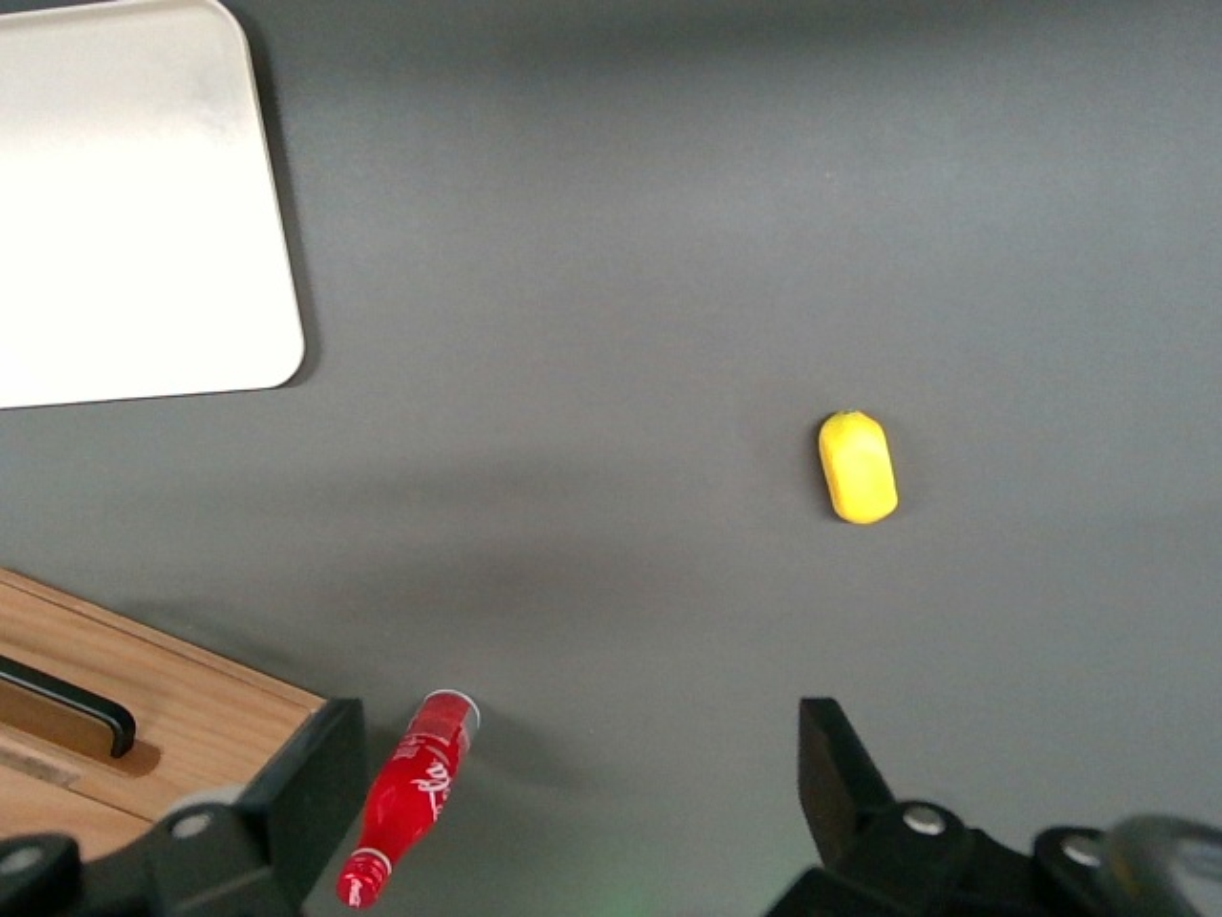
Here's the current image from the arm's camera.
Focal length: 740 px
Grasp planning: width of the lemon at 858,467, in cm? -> Approx. 4.9 centimetres.
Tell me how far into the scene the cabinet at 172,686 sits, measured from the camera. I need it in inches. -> Approx. 22.7 inches.
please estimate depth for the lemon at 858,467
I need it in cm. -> Approx. 49.7 centimetres.
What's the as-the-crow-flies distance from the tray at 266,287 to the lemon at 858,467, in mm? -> Approx. 442 millimetres.
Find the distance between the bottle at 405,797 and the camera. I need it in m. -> Approx. 0.507 metres.
